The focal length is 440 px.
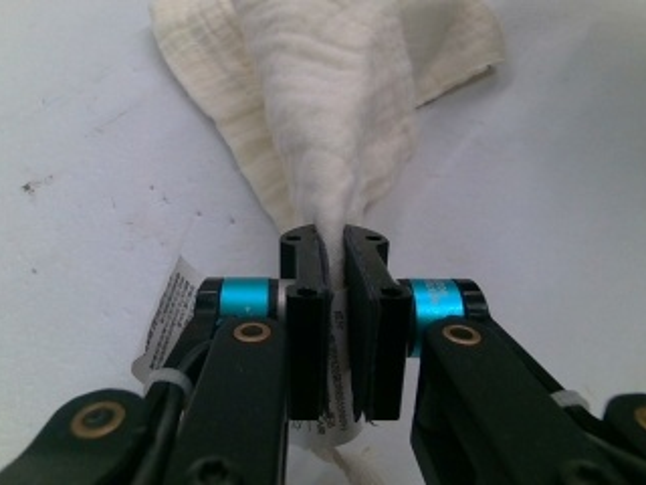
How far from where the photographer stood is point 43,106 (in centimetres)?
20.6

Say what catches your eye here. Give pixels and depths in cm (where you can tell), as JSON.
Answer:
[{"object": "cloth", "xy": [324, 102], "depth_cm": 14.9}, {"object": "white label", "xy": [170, 316]}]

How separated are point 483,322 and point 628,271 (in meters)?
0.131

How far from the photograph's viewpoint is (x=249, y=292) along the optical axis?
0.274 ft

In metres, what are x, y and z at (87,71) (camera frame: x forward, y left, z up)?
(0.224, 0.126, 0.091)

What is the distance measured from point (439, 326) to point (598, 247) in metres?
0.142

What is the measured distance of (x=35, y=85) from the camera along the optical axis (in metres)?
0.214

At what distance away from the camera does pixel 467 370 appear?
0.206ft

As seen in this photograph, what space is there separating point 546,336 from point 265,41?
5.80 inches

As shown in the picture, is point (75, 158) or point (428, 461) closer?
point (428, 461)

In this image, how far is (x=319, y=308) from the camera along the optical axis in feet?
0.253

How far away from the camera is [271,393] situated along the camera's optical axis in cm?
5.7

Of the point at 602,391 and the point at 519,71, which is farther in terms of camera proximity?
the point at 519,71

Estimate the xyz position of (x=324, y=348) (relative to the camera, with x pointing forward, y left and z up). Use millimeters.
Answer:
(79, 0, -19)

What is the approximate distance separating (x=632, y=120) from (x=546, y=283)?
121 millimetres

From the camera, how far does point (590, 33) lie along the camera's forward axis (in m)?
0.278

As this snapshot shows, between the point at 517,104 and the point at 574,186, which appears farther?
the point at 517,104

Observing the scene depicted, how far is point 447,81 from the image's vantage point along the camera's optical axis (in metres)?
0.228
